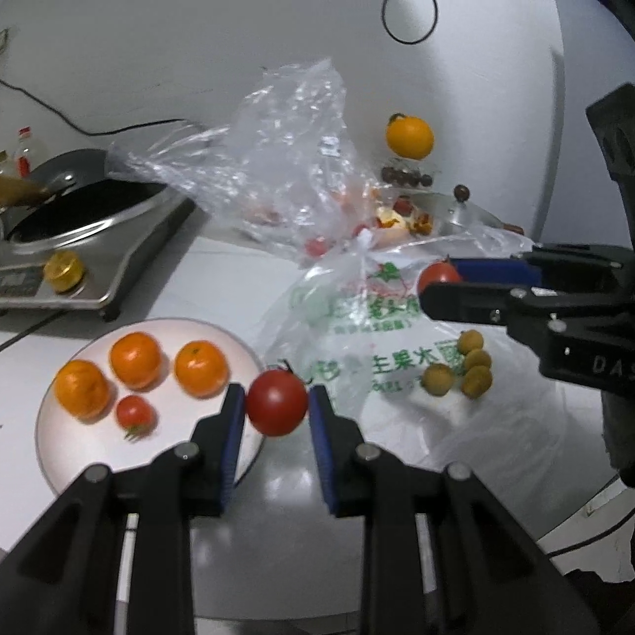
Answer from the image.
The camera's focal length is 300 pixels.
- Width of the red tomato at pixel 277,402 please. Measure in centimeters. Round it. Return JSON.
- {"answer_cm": 3}
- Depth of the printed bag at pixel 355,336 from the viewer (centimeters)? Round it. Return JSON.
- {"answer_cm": 28}
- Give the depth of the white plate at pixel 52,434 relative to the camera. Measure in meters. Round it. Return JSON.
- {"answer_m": 0.16}
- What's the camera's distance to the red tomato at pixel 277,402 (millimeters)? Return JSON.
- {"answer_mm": 113}
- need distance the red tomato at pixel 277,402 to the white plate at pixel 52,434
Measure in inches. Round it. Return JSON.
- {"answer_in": 7}
